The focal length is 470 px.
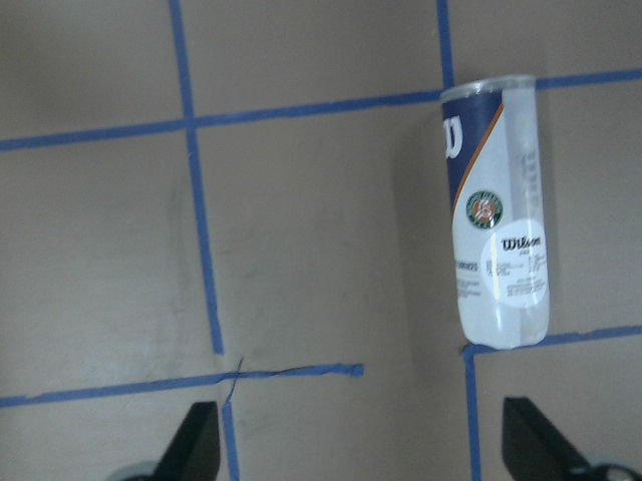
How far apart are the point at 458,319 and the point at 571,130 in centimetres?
20.4

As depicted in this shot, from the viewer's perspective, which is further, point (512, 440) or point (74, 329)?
point (74, 329)

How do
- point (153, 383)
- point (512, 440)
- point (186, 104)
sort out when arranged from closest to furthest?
point (512, 440) < point (186, 104) < point (153, 383)

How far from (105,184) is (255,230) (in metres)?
0.143

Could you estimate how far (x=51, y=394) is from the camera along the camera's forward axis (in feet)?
1.472

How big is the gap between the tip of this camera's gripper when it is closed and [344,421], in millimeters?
320

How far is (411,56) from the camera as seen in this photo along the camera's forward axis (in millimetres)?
420

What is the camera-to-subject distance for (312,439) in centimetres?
45.9

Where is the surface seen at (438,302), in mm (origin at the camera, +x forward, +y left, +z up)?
(447, -112, -58)

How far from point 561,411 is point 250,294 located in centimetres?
32.8

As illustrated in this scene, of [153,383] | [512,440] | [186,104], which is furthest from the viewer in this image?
[153,383]

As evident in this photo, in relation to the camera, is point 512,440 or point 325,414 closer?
point 512,440

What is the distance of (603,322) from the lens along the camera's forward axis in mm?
451

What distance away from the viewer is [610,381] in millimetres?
458

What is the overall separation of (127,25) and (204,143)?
12.2cm

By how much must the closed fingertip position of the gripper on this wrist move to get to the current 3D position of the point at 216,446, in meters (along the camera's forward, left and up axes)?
(-0.017, 0.045, -0.005)

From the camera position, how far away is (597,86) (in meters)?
0.425

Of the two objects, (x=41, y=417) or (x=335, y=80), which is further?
(x=41, y=417)

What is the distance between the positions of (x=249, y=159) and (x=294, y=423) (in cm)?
25.8

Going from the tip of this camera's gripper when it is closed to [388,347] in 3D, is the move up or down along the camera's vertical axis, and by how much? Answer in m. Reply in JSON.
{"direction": "down", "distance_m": 0.044}

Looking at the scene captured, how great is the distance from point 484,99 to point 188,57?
0.257 meters

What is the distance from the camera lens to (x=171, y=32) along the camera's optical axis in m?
0.414

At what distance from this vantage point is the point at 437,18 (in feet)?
1.366

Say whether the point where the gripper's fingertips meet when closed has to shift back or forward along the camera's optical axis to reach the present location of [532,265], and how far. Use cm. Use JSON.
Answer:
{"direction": "forward", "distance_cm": 21.3}

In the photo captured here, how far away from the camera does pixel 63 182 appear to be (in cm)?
42.6

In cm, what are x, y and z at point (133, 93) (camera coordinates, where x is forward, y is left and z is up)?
(41.9, 16.9, 13.4)

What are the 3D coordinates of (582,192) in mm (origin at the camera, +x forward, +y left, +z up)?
(436, -244, 46)
